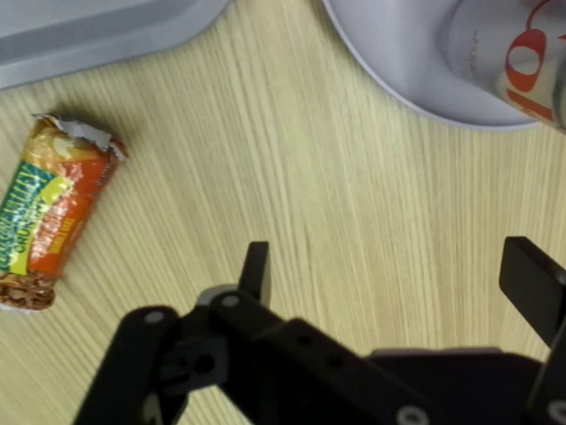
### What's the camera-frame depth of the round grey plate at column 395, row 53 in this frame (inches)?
roughly 9.2 in

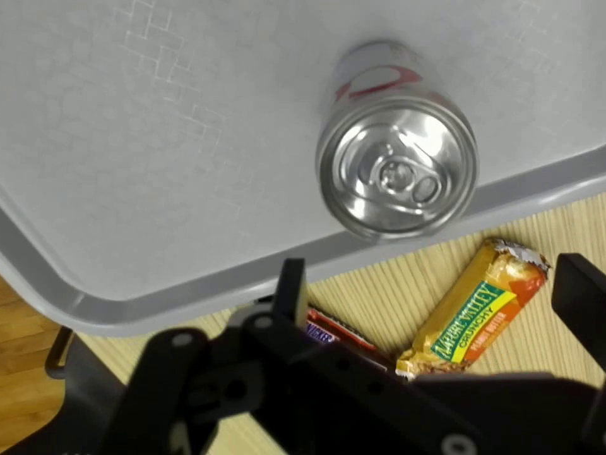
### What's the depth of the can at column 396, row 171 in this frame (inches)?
roughly 6.0 in

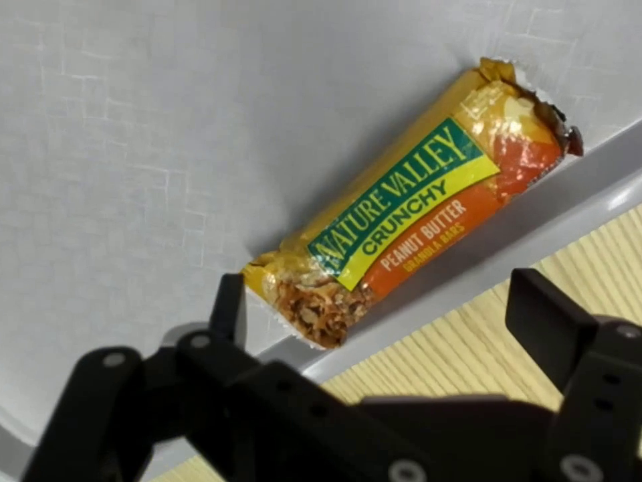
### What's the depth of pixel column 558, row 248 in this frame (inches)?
roughly 7.4 in

